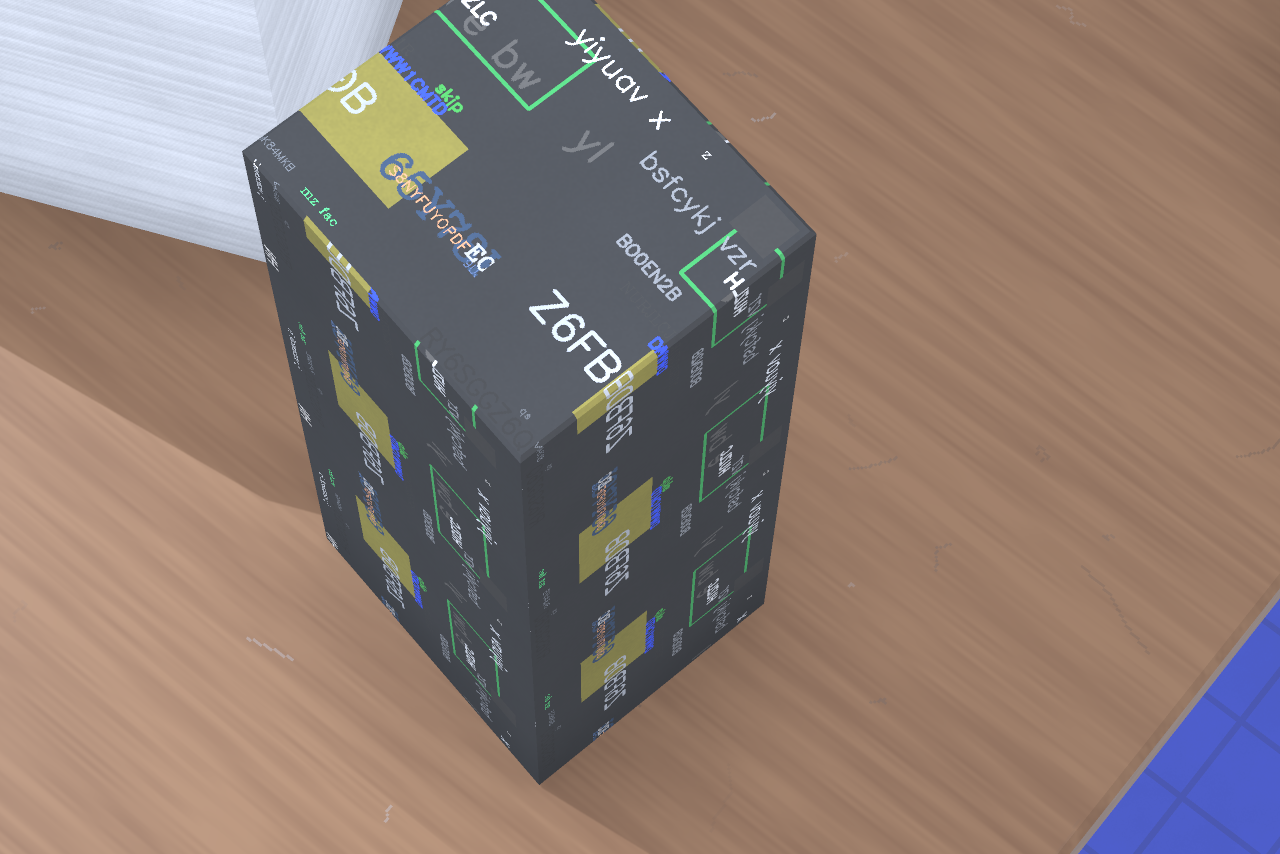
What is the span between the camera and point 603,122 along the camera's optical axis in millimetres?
573

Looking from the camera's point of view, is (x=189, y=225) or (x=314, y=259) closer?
(x=314, y=259)

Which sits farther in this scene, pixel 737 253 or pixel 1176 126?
pixel 1176 126

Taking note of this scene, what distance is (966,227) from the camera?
2.567ft

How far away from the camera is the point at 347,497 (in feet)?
2.289

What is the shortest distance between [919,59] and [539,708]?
0.207 metres

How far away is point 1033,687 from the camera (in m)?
0.740

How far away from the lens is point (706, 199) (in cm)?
56.8

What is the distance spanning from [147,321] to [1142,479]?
23.1cm

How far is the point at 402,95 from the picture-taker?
0.575 meters

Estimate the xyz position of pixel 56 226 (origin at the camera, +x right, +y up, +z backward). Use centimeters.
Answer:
(-13.6, 4.7, -78.0)

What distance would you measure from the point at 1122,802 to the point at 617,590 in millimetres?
1012

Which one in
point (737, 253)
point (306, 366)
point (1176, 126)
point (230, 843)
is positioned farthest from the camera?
point (1176, 126)

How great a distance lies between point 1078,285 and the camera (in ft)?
2.550

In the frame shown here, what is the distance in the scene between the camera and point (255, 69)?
0.685 meters

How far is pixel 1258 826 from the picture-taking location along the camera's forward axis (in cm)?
162.0

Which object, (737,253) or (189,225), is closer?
(737,253)

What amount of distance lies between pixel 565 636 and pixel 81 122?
0.569ft

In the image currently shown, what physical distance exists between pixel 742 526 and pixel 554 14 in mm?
141

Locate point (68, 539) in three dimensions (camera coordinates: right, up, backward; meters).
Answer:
(-0.129, -0.025, -0.751)

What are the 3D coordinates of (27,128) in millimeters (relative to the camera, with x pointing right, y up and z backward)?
(-137, 67, -745)

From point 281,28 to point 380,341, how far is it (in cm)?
13.1

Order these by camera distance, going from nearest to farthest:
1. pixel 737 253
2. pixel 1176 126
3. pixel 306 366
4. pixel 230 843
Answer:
pixel 737 253, pixel 306 366, pixel 230 843, pixel 1176 126
